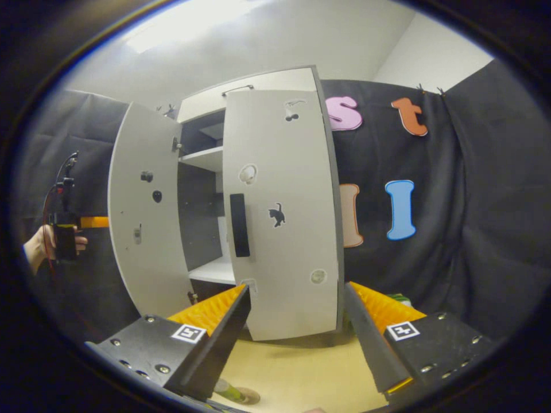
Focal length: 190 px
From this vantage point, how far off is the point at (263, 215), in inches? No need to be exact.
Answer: 17 inches
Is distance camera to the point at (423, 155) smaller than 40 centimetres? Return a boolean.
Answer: false
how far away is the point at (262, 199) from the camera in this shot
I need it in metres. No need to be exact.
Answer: 0.42 metres
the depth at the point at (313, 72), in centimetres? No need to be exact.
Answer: 44 centimetres
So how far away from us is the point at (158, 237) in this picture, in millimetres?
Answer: 466 millimetres
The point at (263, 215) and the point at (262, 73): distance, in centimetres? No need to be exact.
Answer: 56 centimetres
